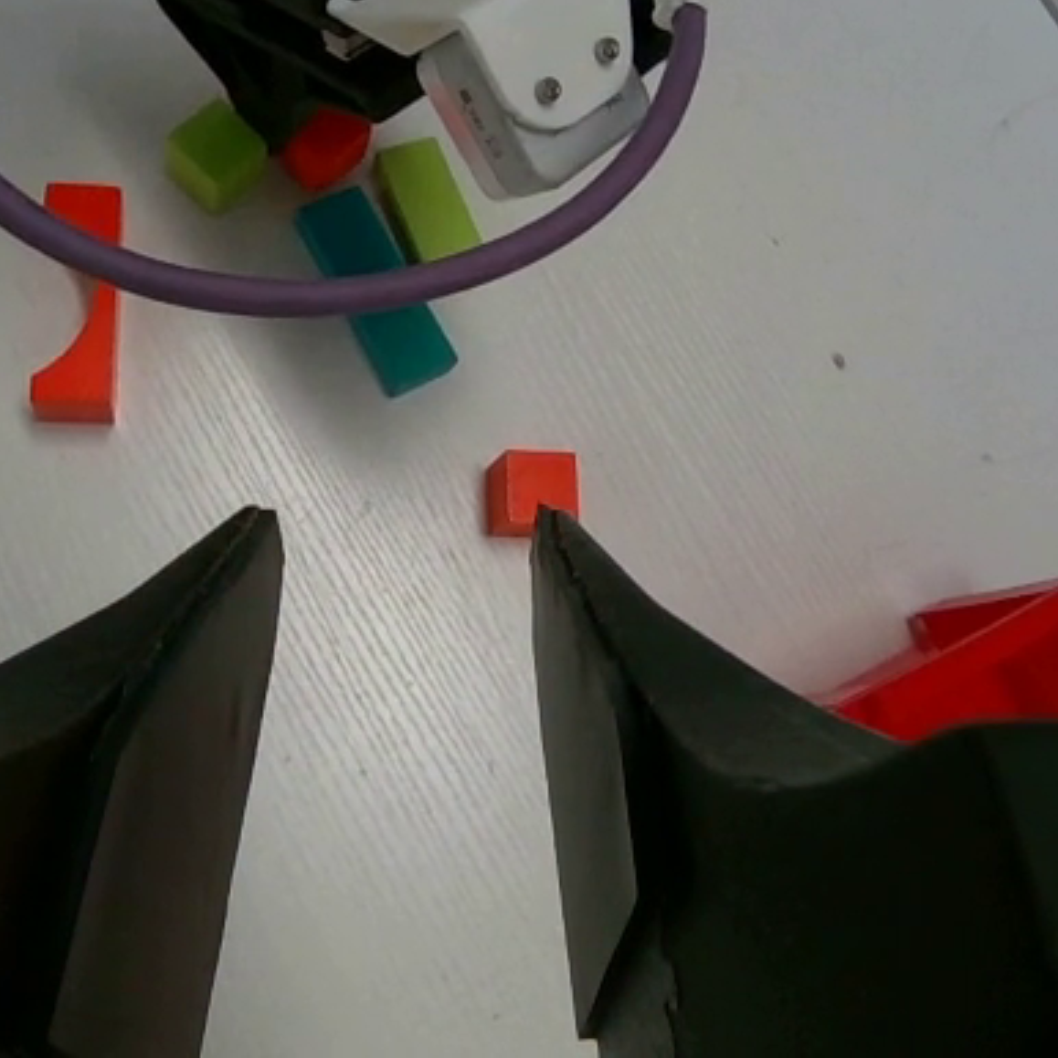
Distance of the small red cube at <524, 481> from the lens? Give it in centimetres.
35.8 cm
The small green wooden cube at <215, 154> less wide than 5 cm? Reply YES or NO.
YES
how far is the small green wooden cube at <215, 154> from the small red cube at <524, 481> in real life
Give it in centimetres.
15.4 cm
